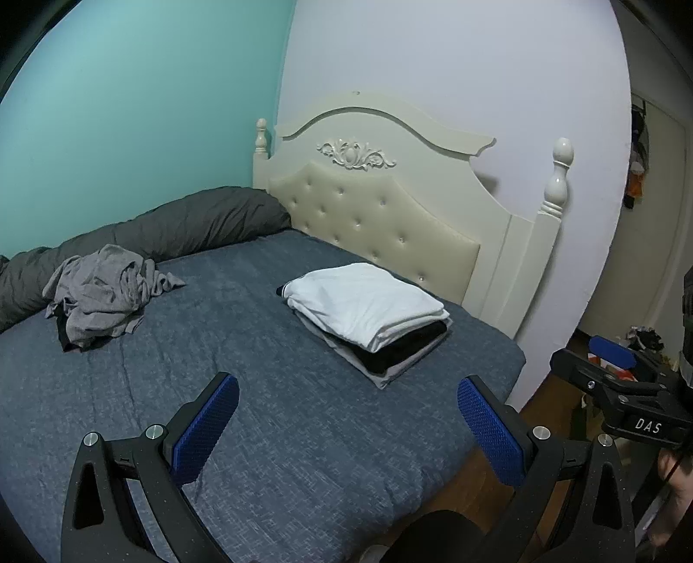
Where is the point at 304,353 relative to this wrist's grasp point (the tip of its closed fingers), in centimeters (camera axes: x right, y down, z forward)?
(-8.9, 9.4, 46.9)

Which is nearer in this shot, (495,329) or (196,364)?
(196,364)

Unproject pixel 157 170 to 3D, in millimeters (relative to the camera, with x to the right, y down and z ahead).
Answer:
(-892, -608, 954)

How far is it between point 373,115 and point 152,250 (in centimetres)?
92.3

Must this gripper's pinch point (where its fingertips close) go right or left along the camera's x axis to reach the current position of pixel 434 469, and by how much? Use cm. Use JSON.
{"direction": "right", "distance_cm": 15.2}

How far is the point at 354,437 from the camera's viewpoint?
0.418m

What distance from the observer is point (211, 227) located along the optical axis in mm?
952

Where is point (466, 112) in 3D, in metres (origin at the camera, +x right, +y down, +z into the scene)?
(0.376, -0.563, 0.614)

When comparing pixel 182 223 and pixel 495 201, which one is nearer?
pixel 495 201

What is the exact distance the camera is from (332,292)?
63.1 cm

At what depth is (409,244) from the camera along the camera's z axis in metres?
0.821

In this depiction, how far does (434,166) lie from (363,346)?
0.560 metres

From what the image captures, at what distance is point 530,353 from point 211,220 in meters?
1.266

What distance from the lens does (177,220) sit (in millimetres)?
887

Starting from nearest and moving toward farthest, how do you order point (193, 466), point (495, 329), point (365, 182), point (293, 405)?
point (193, 466)
point (293, 405)
point (495, 329)
point (365, 182)

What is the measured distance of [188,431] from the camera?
7.0 cm

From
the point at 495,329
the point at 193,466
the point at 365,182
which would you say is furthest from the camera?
the point at 365,182

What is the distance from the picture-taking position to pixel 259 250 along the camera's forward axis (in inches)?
40.75

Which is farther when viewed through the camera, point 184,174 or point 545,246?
point 184,174

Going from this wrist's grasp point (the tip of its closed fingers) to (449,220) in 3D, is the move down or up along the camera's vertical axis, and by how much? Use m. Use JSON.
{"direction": "up", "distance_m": 0.256}

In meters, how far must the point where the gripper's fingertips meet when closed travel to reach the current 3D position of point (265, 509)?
0.341

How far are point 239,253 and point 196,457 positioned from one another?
1028 mm

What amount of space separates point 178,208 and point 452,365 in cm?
114.6

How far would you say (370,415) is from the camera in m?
0.456

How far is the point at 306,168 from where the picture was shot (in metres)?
1.025

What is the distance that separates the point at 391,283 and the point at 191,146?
1.178 meters

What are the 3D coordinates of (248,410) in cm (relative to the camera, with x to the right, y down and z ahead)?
(-18.0, 21.5, 45.6)
